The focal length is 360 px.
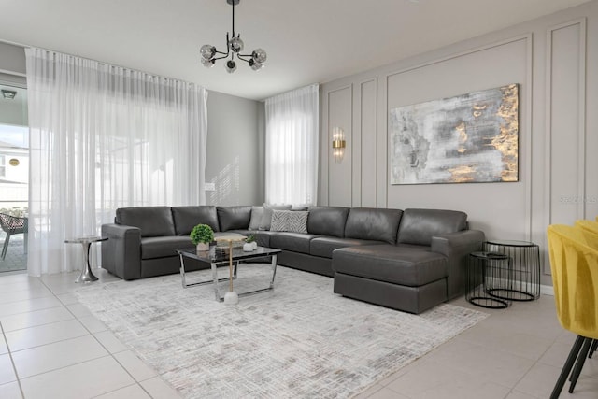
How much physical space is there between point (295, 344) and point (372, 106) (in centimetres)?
387

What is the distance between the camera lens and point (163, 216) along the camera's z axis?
17.3 ft

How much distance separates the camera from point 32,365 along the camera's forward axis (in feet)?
7.16

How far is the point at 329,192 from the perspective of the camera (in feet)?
19.7

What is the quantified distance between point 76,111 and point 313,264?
385 cm

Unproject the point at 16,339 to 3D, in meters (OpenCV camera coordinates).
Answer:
(-2.03, 1.01, 2.58)

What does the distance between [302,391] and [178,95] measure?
17.2ft

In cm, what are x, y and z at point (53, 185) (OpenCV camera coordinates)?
(-322, -18, 470)

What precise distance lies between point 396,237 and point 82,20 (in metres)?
4.37

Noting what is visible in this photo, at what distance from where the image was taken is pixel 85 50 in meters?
4.70

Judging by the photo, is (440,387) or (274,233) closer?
(440,387)

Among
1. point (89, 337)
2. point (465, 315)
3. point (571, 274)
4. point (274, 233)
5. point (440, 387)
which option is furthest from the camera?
point (274, 233)

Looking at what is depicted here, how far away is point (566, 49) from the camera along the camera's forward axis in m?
3.62

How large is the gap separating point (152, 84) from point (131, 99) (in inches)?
17.5

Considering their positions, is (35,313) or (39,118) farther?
(39,118)

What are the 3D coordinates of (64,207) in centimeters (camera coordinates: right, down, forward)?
(-313, 11, 477)

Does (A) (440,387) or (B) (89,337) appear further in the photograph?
(B) (89,337)

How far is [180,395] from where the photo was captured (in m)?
1.86

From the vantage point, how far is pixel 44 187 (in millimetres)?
4633

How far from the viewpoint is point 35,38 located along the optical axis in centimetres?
433

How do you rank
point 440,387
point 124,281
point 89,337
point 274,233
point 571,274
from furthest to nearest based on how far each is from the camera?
point 274,233 → point 124,281 → point 89,337 → point 440,387 → point 571,274

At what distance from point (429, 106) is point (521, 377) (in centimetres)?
345

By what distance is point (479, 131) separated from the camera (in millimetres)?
4188
